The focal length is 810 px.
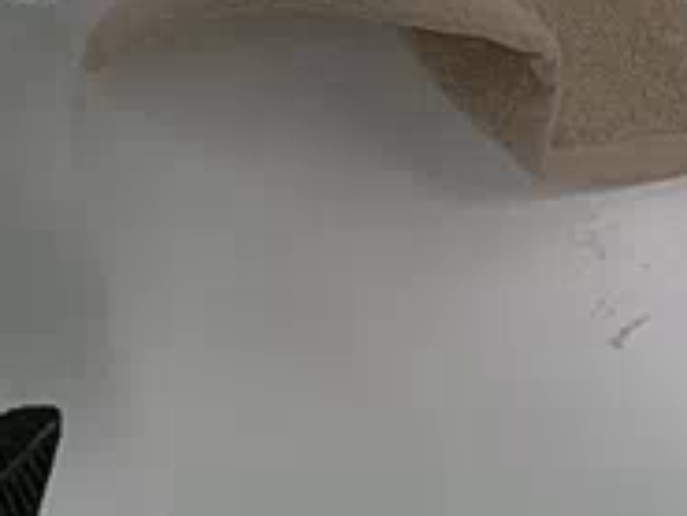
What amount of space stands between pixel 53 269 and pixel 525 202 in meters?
0.16

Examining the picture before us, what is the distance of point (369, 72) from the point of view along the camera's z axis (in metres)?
0.28

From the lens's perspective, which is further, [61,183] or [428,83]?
[428,83]

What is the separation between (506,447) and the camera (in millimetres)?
268

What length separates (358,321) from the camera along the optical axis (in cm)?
26.1

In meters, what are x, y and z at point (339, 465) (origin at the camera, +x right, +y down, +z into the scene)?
(-0.001, 0.063, 0.253)

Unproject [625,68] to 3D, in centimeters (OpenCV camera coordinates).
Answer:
(10.8, -7.2, 29.9)

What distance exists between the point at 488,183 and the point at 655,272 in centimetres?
7.3

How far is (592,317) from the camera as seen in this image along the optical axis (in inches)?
11.21

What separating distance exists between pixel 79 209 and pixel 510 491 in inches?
6.40

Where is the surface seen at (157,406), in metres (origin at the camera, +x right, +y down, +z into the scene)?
(-0.054, 0.043, 0.241)

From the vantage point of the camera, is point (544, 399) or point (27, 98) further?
point (544, 399)

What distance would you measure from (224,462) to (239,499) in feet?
0.04

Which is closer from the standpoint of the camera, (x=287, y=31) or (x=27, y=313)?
(x=27, y=313)

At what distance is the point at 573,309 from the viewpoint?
283 millimetres

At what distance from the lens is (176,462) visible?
0.24 meters

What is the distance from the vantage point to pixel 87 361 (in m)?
0.24

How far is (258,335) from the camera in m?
0.25

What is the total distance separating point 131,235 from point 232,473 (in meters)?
0.08

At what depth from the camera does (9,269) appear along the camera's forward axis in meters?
0.24

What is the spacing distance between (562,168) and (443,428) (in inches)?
3.96
